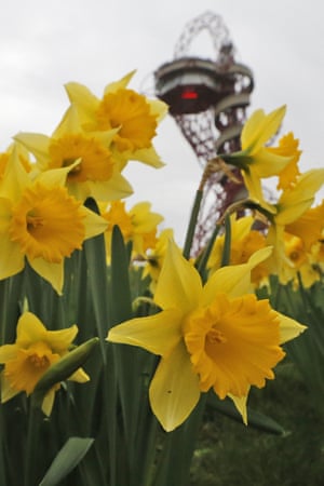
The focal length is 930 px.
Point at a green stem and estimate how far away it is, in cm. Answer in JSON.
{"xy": [192, 224], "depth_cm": 51.5}
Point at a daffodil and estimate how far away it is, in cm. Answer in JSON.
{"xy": [207, 337], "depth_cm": 43.5}
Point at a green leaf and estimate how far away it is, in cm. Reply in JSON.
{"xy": [120, 279], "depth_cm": 51.2}
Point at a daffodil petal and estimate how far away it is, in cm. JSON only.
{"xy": [174, 389], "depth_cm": 43.4}
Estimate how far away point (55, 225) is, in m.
0.500
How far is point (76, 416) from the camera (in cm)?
54.2
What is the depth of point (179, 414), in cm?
43.5
